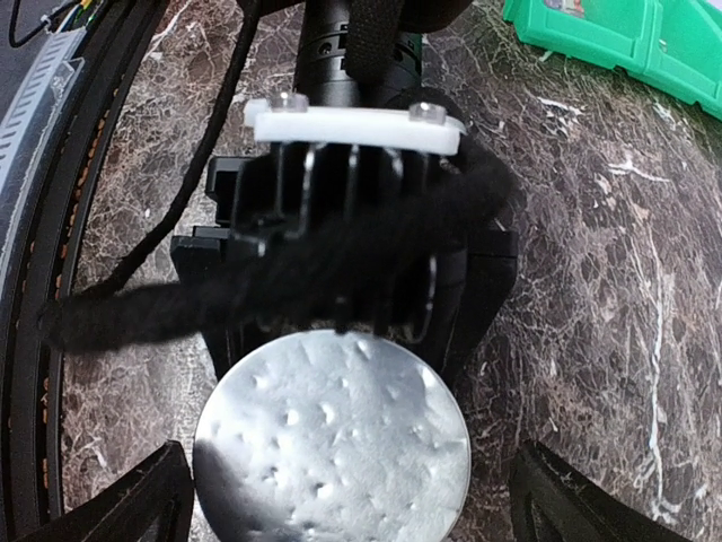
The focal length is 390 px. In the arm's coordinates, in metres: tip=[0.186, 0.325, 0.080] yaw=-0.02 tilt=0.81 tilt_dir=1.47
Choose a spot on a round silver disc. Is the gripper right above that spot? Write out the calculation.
Round silver disc: pixel (332, 437)
Where the gripper would land: (350, 465)
Offset right in the image ≈ -0.004 m
Offset up in the image ≈ 0.009 m
Image right, in the arm's axes = (cos(yaw), sin(yaw)) = (cos(-0.02), sin(-0.02)) = (1.000, -0.020)
Image up, in the arm's axes = (-sin(yaw), cos(yaw)) = (0.020, 1.000)
Move = offset right · image right + offset up · image up = -0.004 · (1.000, -0.020) + 0.009 · (0.020, 1.000) = (-0.004, 0.009) m
New position = tip + move = (0.186, 0.325) + (-0.004, 0.009) = (0.182, 0.334) m
Length of the move = √((-0.004)² + 0.009²) = 0.010 m
Lined up (within 0.02 m)? 0.010 < 0.02, so yes
